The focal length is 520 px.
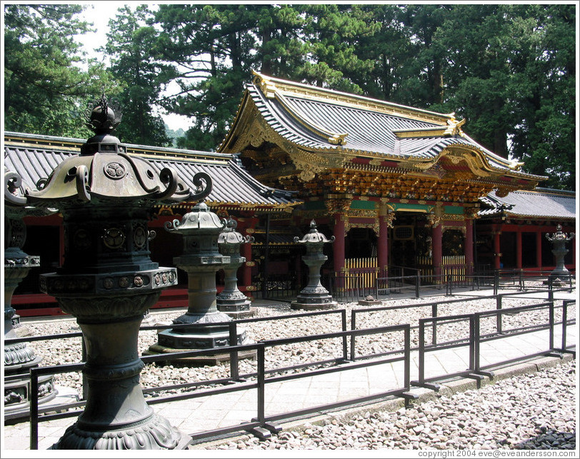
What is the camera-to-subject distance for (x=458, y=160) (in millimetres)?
18438

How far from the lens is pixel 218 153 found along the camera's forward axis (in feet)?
56.5

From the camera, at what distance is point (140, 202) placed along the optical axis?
392cm

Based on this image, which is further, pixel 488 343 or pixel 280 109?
pixel 280 109

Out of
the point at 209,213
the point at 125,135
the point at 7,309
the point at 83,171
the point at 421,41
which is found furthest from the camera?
the point at 421,41

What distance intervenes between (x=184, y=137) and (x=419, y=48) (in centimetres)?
1890

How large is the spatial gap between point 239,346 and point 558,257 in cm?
1858

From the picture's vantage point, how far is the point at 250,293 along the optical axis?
15438 millimetres

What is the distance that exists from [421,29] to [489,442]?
123ft

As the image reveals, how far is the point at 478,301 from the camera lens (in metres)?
16.3

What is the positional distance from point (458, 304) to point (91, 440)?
13471 millimetres

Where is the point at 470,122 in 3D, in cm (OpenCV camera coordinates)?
(1148, -682, 3316)

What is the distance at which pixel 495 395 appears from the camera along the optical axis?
257 inches

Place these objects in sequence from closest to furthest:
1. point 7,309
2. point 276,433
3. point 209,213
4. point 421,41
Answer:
point 276,433 < point 7,309 < point 209,213 < point 421,41

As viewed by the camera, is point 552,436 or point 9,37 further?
point 9,37

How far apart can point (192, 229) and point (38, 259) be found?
298 centimetres

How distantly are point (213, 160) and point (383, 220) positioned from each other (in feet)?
20.3

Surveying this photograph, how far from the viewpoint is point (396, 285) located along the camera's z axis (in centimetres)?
1967

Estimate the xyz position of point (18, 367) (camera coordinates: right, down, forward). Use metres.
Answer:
(-3.00, 1.52, 5.75)

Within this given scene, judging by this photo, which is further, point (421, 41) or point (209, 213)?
point (421, 41)

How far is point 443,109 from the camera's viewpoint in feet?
110

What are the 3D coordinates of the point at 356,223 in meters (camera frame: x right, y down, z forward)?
(2.23, -0.19, 17.41)

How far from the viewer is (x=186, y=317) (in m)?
8.62
